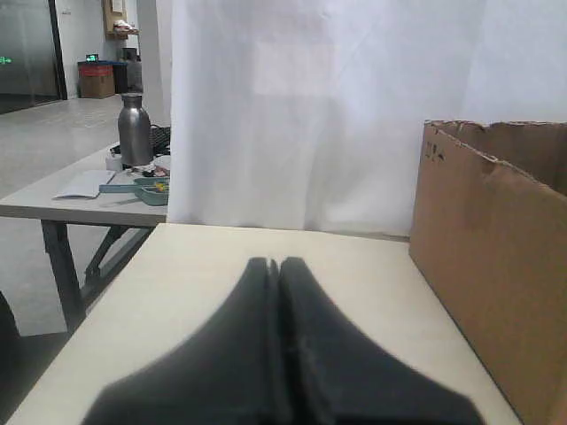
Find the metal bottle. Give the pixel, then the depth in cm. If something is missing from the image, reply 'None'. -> (134, 129), 96.0 centimeters
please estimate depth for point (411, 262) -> Approximately 60.0 centimeters.
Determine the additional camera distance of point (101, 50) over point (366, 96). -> By about 482.7 centimeters.
